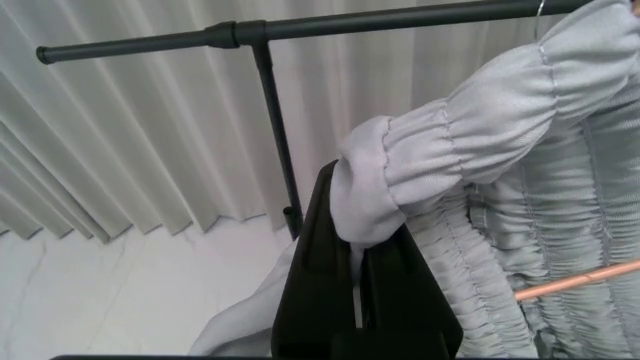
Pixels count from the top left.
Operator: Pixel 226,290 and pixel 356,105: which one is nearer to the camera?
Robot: Pixel 356,105 is closer to the camera.
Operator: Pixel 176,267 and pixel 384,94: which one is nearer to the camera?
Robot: Pixel 384,94 is closer to the camera.
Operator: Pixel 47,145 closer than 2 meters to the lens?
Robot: Yes
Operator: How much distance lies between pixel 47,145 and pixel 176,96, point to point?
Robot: Looks like 0.6 meters.
